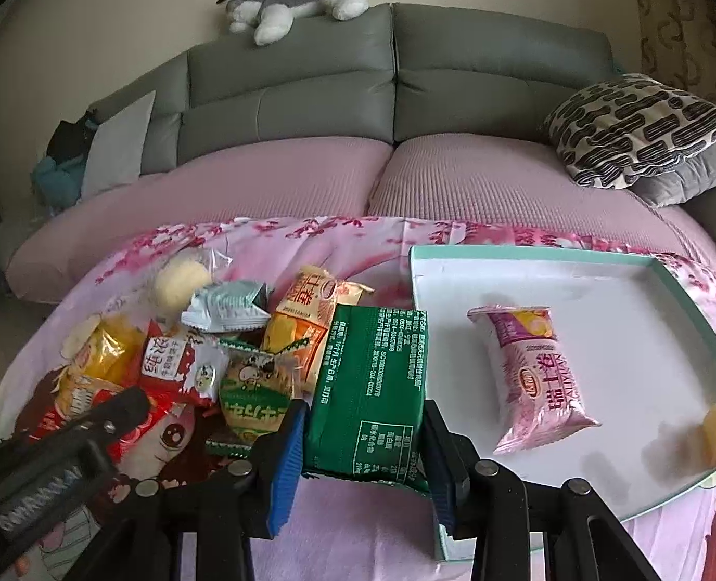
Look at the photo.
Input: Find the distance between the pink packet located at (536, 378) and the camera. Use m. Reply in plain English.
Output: The depth is 0.149 m.
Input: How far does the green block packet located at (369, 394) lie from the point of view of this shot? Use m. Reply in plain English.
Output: Maybe 0.111 m.
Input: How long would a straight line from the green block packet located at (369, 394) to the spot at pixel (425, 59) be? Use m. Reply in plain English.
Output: Looks like 1.051 m.
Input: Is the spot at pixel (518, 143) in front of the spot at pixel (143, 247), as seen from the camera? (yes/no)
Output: No
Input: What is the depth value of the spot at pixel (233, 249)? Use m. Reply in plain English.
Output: 0.348 m from the camera.
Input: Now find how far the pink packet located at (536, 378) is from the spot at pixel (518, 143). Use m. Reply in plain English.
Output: Best guess: 0.730 m.
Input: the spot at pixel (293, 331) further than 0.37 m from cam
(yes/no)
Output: No
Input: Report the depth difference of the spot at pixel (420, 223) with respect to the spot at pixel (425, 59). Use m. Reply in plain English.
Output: Roughly -0.426 m.
